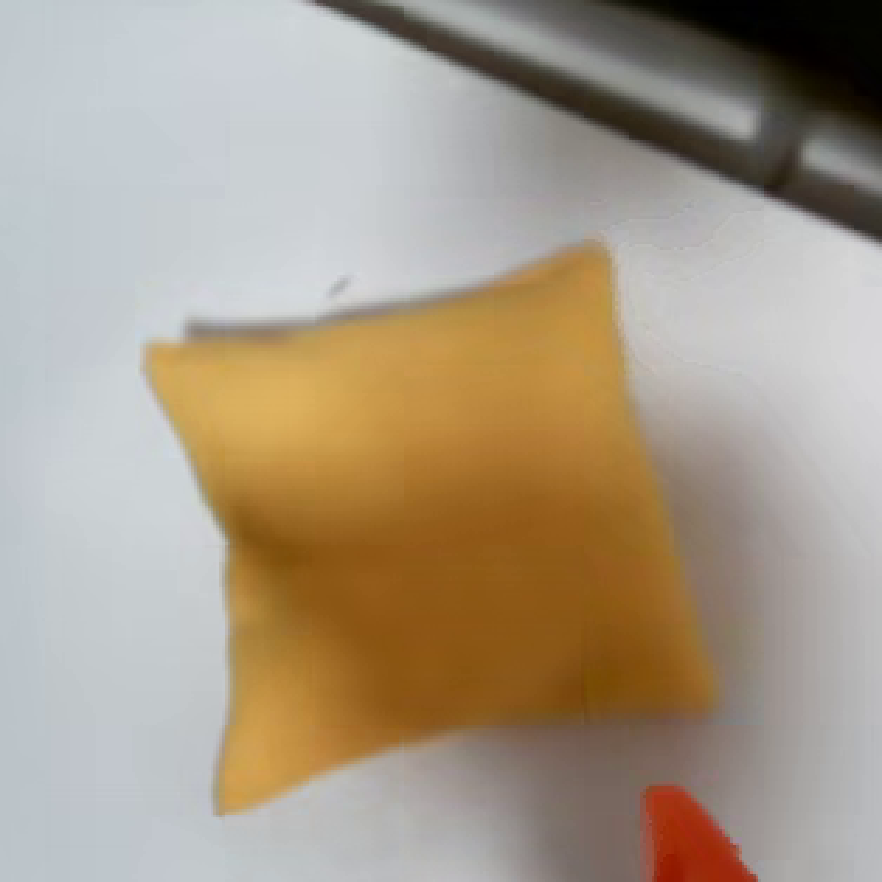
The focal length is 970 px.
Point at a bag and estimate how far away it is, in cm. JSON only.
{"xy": [431, 521], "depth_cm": 18.2}
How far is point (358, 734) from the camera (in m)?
0.18
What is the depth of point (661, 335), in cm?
19.7
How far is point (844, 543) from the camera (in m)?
0.19
